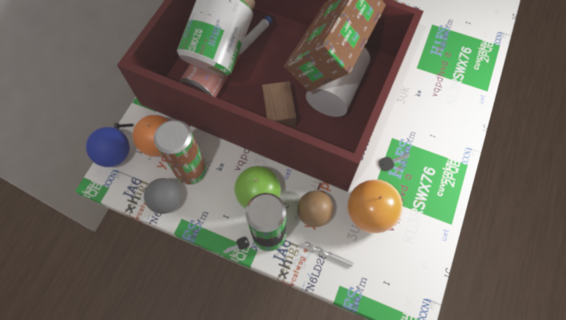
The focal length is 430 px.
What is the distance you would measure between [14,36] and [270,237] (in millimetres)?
656

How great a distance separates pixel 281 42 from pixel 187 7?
0.185 meters

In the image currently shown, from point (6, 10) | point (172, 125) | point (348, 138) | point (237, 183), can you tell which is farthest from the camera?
point (6, 10)

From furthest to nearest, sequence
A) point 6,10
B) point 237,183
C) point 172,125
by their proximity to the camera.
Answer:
1. point 6,10
2. point 237,183
3. point 172,125

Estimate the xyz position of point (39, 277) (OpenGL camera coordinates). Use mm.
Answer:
(-751, -361, -1319)

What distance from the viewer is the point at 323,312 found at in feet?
4.181

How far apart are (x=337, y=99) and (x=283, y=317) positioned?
0.810m

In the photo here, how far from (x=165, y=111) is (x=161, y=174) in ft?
0.368

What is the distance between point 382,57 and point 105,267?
3.443ft

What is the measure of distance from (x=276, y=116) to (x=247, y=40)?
0.500 feet

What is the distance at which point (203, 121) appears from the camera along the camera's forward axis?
2.322 feet

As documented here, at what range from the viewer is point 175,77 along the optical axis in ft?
2.594

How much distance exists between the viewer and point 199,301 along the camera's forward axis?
4.225 ft

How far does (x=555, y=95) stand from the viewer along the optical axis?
1.569 meters

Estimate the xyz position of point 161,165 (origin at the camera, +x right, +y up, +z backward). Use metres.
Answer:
(-0.205, -0.010, -0.724)

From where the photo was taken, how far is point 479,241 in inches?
53.43

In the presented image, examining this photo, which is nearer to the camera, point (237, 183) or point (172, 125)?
point (172, 125)

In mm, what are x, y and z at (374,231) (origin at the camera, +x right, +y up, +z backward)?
(135, -105, -633)

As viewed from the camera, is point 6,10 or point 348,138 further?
point 6,10

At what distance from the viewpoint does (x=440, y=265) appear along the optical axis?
0.656 meters

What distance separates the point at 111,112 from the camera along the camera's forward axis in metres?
1.222

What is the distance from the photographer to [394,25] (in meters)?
0.739
